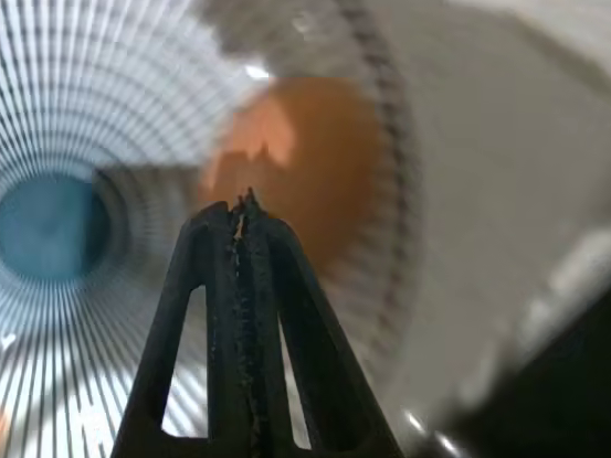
Straight-line distance, the surface at column 524, row 353 to the surface at column 129, row 73: 14.7 cm.
Straight-line distance, the surface at column 508, row 115 to the surface at column 448, row 365: 7.7 cm.
Straight-line distance, the surface at column 452, row 438 to the surface at column 580, row 167: 9.2 cm.
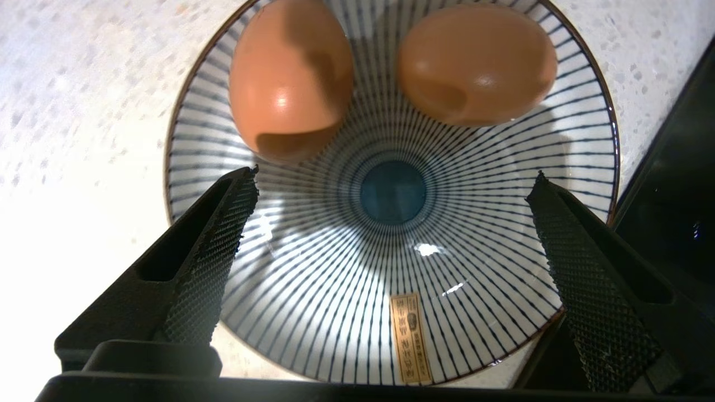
Straight-line distance, the surface at column 619, row 209 to the surface at column 631, row 273: 12.0 cm.
Straight-line distance, the surface at column 158, row 106 to the surface at column 191, row 333: 12.1 cm.
Straight-line distance, the surface at column 501, row 142 to the surface at column 438, row 376: 11.2 cm.
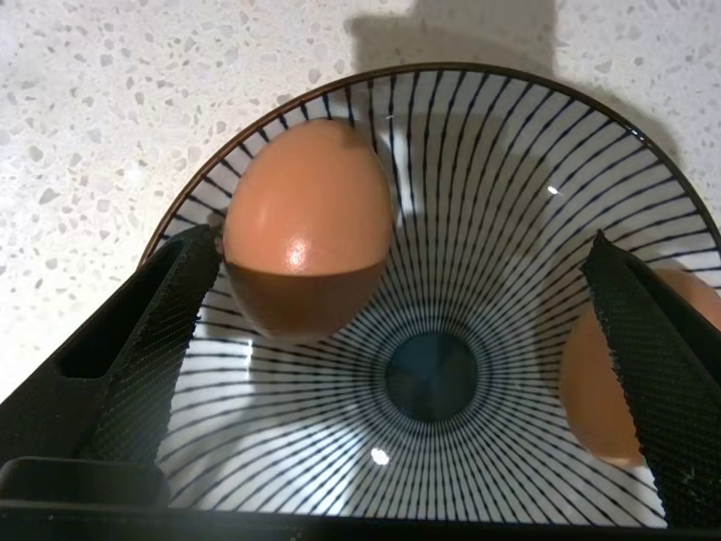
Straight-line distance, the surface at column 478, row 332 to the surface at column 228, row 403: 8.7 cm.
Straight-line distance, the surface at column 704, row 231 to the surface at column 683, row 409: 9.1 cm.
Straight-line distance, the surface at column 651, row 88 to the surface at column 225, row 485: 19.7 cm.
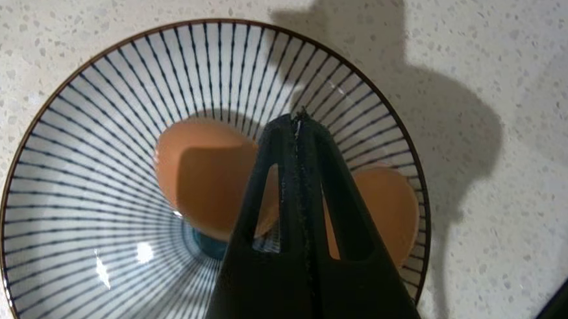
Straight-line distance, the surface at column 162, row 249 to the surface at column 481, row 122: 17.7 cm.
Straight-line distance, the surface at column 0, row 88 to the surface at column 264, row 58: 12.7 cm.
Straight-line distance, the surface at column 145, row 251 to the surface at column 204, row 286: 3.2 cm.
